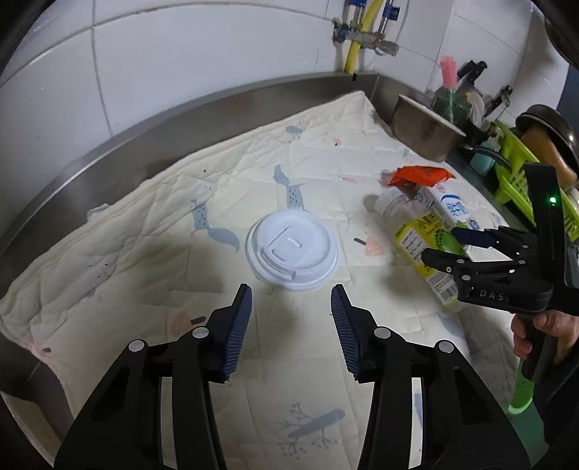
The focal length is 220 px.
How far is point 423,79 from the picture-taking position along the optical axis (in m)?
0.42

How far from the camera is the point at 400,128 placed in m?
0.41

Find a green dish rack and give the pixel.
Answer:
(519, 170)

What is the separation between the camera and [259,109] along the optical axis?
0.24 meters

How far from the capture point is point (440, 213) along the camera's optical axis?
0.24 meters

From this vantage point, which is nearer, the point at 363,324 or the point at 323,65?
the point at 363,324

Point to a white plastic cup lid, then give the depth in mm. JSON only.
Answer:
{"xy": [292, 250], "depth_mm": 204}

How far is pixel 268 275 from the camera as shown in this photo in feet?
0.66

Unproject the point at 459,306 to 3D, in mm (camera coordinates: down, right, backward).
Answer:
(81, 187, -188)

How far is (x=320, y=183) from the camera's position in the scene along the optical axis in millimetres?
291

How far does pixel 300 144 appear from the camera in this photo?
332 millimetres

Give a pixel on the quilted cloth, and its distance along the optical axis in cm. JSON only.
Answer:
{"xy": [144, 253], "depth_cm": 18.2}

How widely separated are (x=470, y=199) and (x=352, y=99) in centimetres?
32.8

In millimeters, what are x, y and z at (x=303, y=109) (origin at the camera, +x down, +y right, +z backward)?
(-195, 19, -312)

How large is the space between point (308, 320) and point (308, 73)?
35.4 centimetres

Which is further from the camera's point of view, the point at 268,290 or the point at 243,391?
the point at 268,290

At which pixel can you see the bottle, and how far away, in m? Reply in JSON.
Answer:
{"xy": [421, 240], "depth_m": 0.203}

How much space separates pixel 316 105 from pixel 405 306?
12.94 inches

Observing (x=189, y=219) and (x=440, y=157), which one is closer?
(x=189, y=219)

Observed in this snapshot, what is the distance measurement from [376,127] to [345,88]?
0.12 metres

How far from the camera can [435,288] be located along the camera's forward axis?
0.655 feet
